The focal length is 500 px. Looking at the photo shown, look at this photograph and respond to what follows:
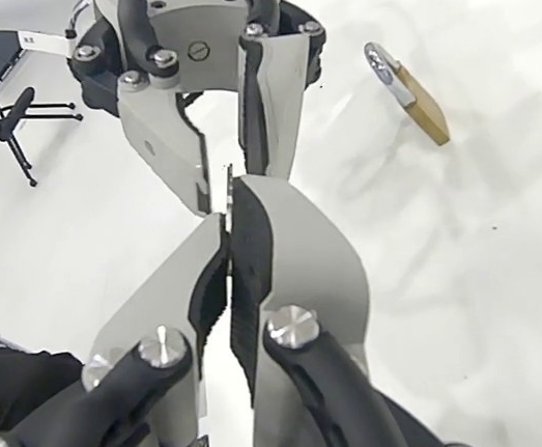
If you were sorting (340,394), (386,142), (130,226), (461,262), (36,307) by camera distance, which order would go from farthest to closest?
(36,307), (130,226), (386,142), (461,262), (340,394)

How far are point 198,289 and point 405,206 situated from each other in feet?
0.664

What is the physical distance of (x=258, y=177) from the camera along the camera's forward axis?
119mm

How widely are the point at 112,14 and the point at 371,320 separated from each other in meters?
0.187

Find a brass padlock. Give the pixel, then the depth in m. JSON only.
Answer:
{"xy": [417, 99], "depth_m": 0.272}

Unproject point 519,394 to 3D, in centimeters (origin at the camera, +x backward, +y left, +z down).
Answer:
(-19.8, -9.3, 6.4)

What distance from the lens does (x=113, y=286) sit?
208.6 cm

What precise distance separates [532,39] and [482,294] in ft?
0.461

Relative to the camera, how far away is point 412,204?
0.277 metres

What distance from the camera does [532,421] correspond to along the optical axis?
191 mm

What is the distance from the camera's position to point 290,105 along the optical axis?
0.508 ft

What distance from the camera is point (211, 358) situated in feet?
1.100

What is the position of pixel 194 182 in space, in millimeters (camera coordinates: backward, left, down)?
(-137, 20, -11)

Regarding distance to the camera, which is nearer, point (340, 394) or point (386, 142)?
point (340, 394)

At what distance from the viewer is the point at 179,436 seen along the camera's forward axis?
0.085 meters

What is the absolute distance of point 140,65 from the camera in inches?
6.28

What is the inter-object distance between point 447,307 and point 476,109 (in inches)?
4.34

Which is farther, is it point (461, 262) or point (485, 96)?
point (485, 96)
